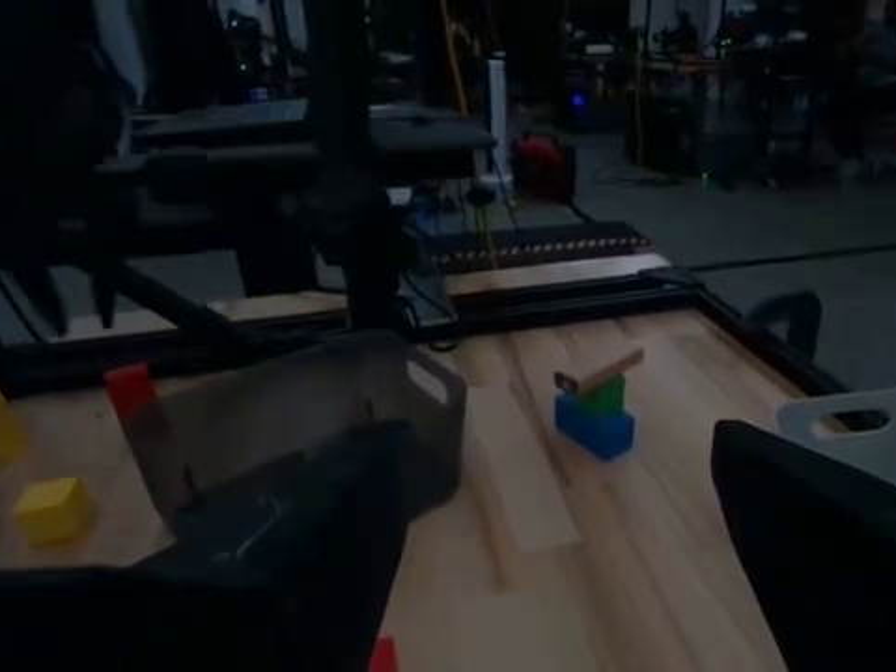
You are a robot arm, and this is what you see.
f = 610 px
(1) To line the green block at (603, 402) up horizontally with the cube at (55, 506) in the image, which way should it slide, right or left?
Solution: left
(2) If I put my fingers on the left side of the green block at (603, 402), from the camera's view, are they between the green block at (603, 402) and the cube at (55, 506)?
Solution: yes
